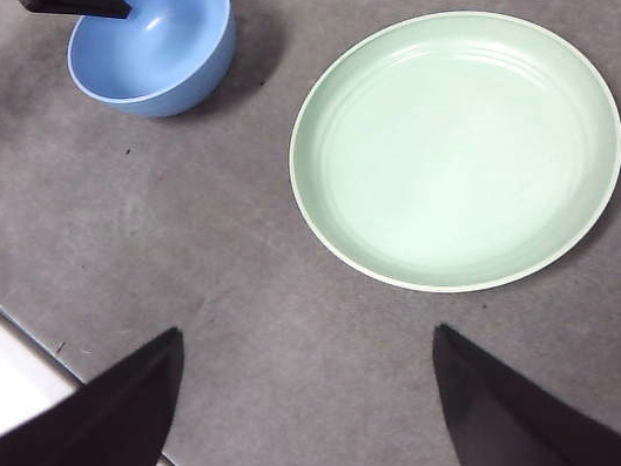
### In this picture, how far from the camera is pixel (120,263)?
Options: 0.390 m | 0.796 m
0.390 m

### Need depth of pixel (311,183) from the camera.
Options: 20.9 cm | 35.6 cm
35.6 cm

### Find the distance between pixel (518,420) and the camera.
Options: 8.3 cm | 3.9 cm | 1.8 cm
8.3 cm

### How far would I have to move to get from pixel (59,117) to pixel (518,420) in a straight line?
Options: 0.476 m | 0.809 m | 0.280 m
0.476 m

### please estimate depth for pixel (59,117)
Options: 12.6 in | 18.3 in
18.3 in

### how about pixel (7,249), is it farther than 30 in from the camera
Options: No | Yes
No

